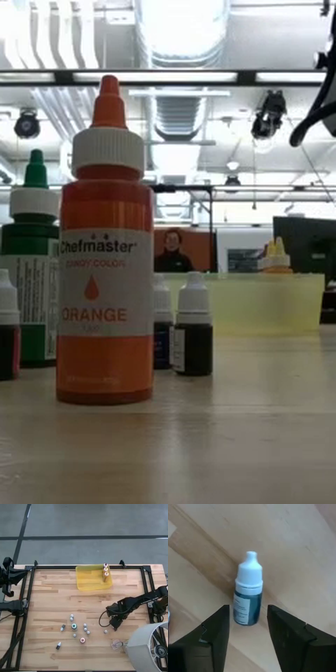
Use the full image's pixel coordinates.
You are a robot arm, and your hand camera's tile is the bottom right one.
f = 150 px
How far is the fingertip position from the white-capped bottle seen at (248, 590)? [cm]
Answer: 2.4 centimeters
